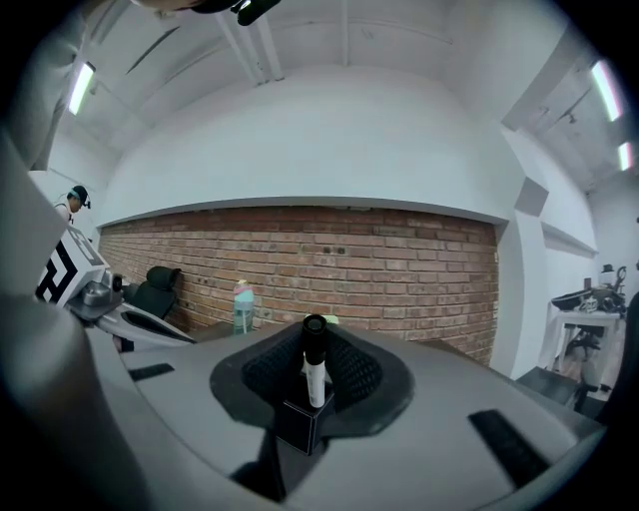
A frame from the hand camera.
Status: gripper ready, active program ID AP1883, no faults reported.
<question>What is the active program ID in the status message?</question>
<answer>AP1883</answer>
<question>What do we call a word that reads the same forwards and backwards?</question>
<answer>It is called a palindrome.</answer>
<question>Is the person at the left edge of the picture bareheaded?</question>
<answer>No, the person is wearing a dark cap.</answer>
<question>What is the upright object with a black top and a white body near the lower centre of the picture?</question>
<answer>It is a marker pen.</answer>
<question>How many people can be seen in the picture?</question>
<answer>Just one</answer>
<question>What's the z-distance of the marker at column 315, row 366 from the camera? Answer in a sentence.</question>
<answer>It's roughly 11.1 centimetres from the lens.</answer>
